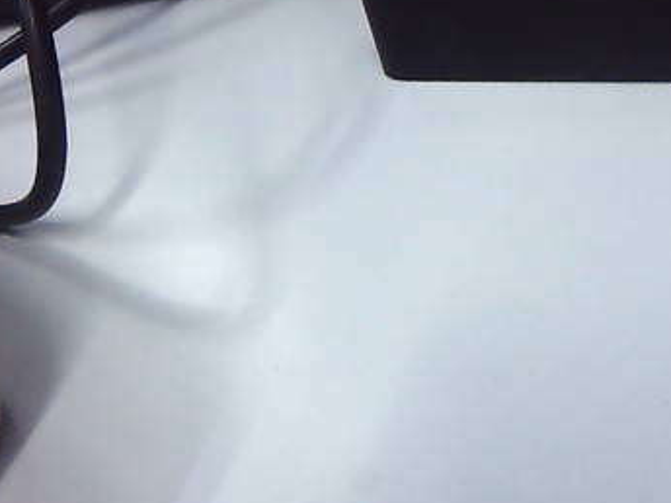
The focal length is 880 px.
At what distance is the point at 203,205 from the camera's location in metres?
0.272

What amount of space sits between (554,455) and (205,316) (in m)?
0.102

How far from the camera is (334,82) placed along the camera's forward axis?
0.291m

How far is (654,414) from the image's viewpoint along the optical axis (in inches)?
7.19

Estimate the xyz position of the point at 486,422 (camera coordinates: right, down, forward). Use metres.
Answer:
(0.033, 0.038, 0.195)

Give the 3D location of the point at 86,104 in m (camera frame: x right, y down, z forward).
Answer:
(-0.086, -0.052, 0.324)

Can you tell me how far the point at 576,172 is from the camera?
0.766 ft

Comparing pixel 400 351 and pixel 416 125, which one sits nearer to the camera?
pixel 400 351

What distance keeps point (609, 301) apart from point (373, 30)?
119 mm

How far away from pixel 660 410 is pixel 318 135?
0.454ft

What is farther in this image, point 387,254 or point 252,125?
point 252,125

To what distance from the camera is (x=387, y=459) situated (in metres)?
0.198

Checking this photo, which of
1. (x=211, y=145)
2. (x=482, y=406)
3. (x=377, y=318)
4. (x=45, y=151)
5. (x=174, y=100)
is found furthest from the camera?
(x=174, y=100)

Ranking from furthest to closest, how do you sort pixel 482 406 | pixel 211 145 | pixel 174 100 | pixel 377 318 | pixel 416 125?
pixel 174 100 > pixel 211 145 > pixel 416 125 > pixel 377 318 > pixel 482 406

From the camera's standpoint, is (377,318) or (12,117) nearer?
(377,318)

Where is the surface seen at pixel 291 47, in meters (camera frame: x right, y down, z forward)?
(-0.015, -0.071, 0.312)

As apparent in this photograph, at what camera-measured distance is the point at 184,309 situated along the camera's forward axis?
0.246m

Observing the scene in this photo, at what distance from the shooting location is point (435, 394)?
8.02 inches

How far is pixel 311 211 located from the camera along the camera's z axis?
25.6 centimetres

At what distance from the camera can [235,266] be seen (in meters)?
0.251

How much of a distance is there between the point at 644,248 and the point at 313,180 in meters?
0.100

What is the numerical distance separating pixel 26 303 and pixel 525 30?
162 mm

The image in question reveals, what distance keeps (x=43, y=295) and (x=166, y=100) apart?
82mm
